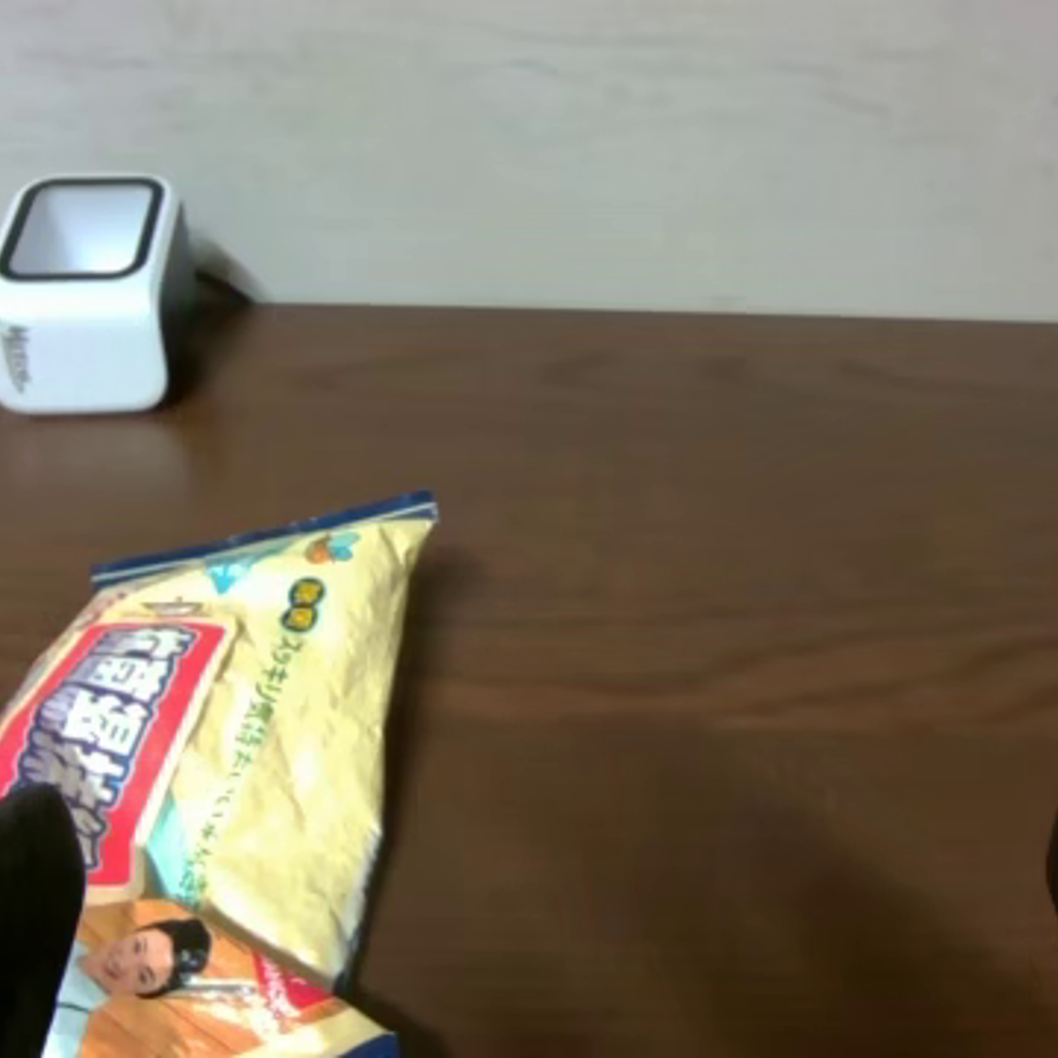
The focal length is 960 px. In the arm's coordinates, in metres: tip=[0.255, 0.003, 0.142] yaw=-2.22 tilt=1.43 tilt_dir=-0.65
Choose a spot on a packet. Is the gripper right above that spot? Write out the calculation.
Packet: at (195, 715)
Spot straight below the gripper: below the image
Error right in the image ≈ -0.092 m
Error up in the image ≈ 0.120 m
Image right, in the arm's axes = (cos(yaw), sin(yaw)) = (cos(-2.22), sin(-2.22)) = (-0.605, -0.797)
Image up, in the arm's axes = (-sin(yaw), cos(yaw)) = (0.797, -0.605)
Move = error right × image right + error up × image up = -0.092 × (-0.605, -0.797) + 0.120 × (0.797, -0.605) = (0.151, 0.001) m
Goal = tip + move = (0.255, 0.003) + (0.151, 0.001) = (0.406, 0.004) m
Distance to move = √(0.151² + 0.001²) = 0.151 m
Lined up (within 0.02 m)? 0.151 ≥ 0.02, so no
